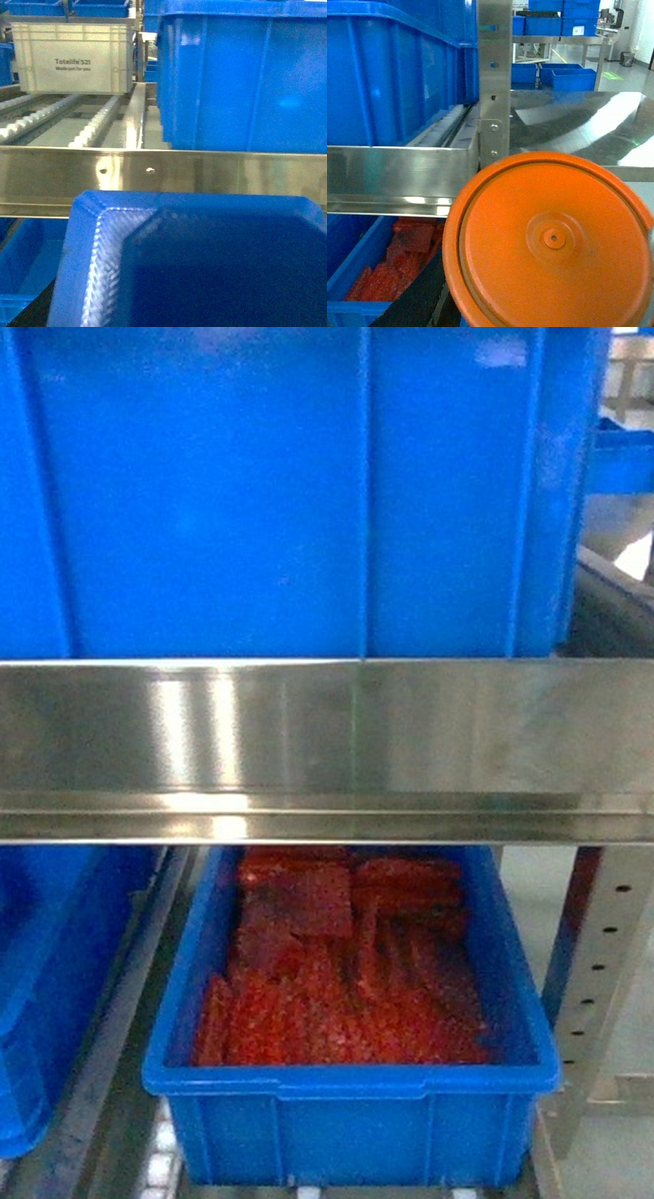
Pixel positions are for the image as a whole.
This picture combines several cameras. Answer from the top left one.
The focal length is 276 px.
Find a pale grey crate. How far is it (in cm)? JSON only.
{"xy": [75, 58], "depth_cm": 90.0}
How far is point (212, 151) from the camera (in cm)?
31.0
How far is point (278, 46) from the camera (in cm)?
28.3
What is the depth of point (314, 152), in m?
0.334
